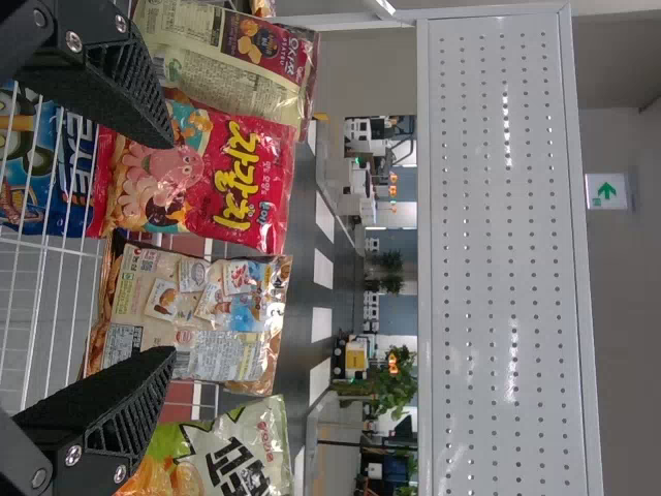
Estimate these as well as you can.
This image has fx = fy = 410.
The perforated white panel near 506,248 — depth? 0.471m.
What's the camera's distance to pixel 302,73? 0.554m.
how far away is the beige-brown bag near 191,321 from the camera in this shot 0.444m.
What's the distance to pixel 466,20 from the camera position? 0.524m.
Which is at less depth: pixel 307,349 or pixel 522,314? Pixel 522,314.
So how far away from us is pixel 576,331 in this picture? 0.445m.
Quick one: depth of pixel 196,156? 0.453m.
